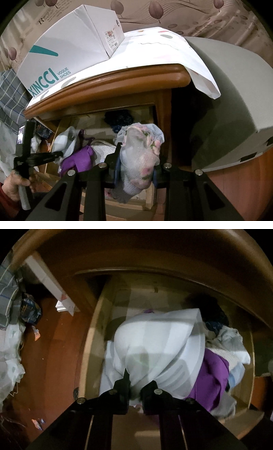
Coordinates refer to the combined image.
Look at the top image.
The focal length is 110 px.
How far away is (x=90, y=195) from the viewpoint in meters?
0.046

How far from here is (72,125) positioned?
402 millimetres

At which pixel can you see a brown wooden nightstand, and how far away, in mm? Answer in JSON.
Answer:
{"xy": [109, 84], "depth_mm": 118}

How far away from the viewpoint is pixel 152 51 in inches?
4.81

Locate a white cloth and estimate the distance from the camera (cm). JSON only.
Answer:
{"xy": [153, 45], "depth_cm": 14.2}

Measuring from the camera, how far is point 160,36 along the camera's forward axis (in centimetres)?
18.5

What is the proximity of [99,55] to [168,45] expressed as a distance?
0.112 meters

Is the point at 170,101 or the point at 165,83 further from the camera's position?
the point at 170,101

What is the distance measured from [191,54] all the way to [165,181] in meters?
0.185

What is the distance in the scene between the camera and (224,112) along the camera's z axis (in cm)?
12.8

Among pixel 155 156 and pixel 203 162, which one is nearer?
pixel 155 156

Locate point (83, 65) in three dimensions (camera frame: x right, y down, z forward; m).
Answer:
(-0.091, -0.092, 0.153)

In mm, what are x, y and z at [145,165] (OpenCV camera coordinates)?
(8, 39, 79)

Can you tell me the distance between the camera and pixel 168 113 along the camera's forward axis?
194 millimetres

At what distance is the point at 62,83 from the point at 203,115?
13.03 inches

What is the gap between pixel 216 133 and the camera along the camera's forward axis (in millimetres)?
160

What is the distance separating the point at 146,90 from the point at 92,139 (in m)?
0.295

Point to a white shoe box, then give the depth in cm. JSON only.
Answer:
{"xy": [68, 38], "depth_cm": 10.6}

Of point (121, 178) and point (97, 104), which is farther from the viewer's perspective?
point (97, 104)

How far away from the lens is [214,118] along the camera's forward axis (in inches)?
6.72
